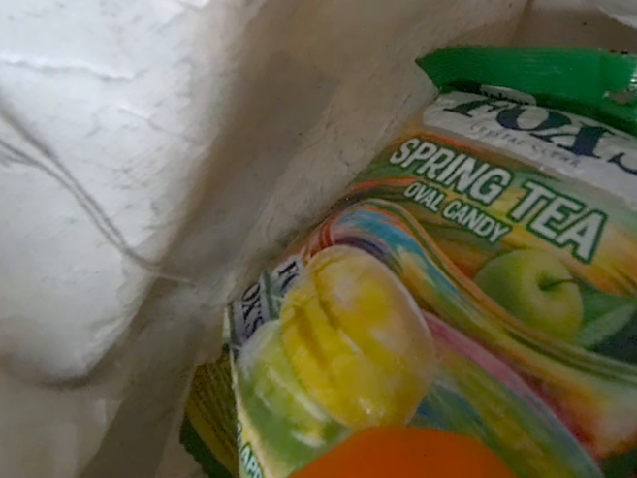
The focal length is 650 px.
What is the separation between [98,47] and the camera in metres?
0.094

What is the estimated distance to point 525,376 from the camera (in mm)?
123

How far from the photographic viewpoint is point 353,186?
0.179 metres

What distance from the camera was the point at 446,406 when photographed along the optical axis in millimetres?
127

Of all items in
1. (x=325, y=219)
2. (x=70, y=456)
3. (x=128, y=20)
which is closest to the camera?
(x=128, y=20)

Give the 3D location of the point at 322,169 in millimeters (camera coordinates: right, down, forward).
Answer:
(2, -20, 194)

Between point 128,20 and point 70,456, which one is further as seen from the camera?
point 70,456

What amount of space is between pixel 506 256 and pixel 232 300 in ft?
0.280

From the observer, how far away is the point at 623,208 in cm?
13.2

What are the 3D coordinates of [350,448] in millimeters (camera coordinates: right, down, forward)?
(5, 25, 89)

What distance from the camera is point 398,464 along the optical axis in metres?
0.083

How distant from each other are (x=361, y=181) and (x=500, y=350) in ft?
0.223

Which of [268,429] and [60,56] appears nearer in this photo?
[60,56]

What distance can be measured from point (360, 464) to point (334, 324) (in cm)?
6.6

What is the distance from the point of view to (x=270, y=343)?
0.161 meters

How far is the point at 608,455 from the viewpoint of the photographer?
11.5 centimetres

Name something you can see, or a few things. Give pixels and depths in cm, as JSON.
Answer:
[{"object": "green sweet packet", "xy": [541, 234], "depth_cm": 13.6}]

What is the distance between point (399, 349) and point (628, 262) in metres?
0.049
